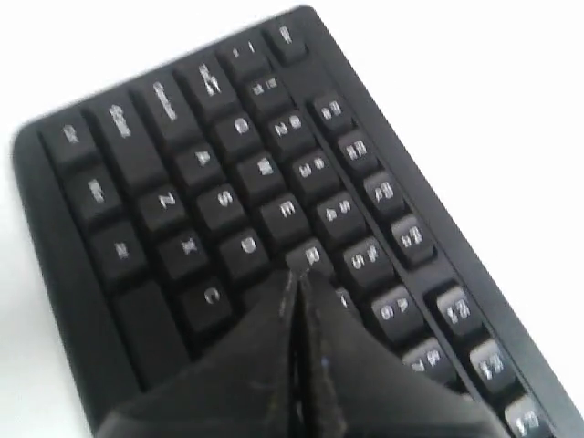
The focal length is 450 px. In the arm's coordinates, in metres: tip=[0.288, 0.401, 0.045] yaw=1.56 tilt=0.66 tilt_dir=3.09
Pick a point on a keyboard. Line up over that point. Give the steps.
Keyboard: pixel (240, 161)
Going straight down, the gripper lands at: (290, 331)
Offset right in the image ≈ -0.021 m
Offset up in the image ≈ 0.062 m
Image right, in the arm's axes = (cos(yaw), sin(yaw)) = (cos(1.56), sin(1.56)) = (0.011, 1.000)
Image up, in the arm's axes = (-sin(yaw), cos(yaw)) = (-1.000, 0.011)
Move = offset right × image right + offset up × image up = -0.021 × (0.011, 1.000) + 0.062 × (-1.000, 0.011) = (-0.062, -0.020) m
Goal = tip + move = (0.288, 0.401) + (-0.062, -0.020) = (0.226, 0.381) m
Distance to move = √((-0.062)² + (-0.020)²) = 0.065 m
Lined up to begin with (within 0.02 m)? 0.065 ≥ 0.02, so no
